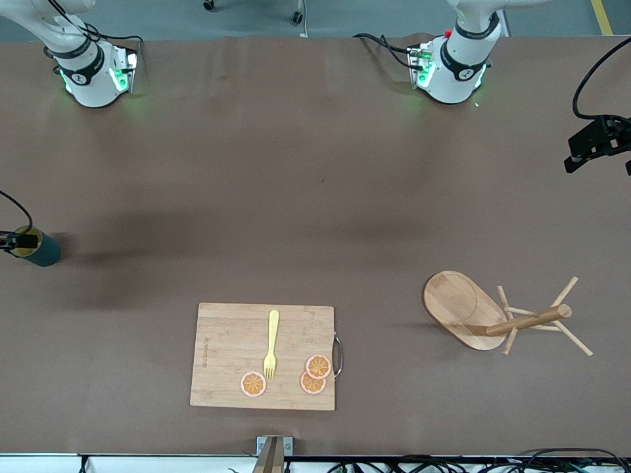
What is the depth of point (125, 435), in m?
0.977
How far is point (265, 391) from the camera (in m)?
0.987
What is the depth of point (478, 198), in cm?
116.9
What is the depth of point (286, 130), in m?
1.245
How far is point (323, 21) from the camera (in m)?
2.457
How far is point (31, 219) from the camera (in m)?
1.166
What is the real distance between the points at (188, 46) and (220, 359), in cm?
96.8
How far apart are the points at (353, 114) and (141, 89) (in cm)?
64.1
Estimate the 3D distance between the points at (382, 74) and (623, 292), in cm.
86.0
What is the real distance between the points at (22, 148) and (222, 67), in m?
0.632
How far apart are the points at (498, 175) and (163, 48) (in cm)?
107.3
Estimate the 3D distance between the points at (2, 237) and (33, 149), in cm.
55.2
